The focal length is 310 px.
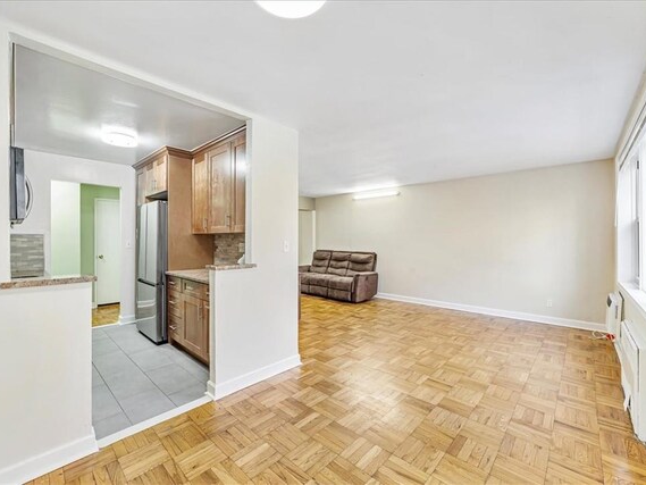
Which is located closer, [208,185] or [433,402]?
[433,402]

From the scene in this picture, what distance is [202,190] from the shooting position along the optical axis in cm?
354

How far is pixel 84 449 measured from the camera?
170 cm

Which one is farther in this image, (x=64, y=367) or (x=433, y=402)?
(x=433, y=402)

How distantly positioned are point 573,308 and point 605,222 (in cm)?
122

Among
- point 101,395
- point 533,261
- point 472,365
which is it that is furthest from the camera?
point 533,261

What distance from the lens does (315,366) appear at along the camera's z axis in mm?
2962

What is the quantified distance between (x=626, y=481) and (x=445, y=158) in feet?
11.0

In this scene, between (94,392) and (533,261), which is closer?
(94,392)

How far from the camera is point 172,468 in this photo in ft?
5.30

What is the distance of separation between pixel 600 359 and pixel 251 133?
4056 millimetres

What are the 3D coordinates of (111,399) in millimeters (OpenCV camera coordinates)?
(-1631, 1207, 2315)

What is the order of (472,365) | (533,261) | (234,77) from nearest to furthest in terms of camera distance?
(234,77)
(472,365)
(533,261)

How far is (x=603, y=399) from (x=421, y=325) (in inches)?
84.3

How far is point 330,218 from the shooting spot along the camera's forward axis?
7.37 meters

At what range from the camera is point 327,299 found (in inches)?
247

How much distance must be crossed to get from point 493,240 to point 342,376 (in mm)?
3618

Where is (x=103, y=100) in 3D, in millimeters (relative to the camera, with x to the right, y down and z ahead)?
(-1671, -1081, 2284)

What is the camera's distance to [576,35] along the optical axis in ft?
5.29

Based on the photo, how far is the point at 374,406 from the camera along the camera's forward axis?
89.9 inches

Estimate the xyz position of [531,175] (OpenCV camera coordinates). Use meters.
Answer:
(3.10, -1.00, 4.62)

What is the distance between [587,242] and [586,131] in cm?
188

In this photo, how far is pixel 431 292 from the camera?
5.70 metres
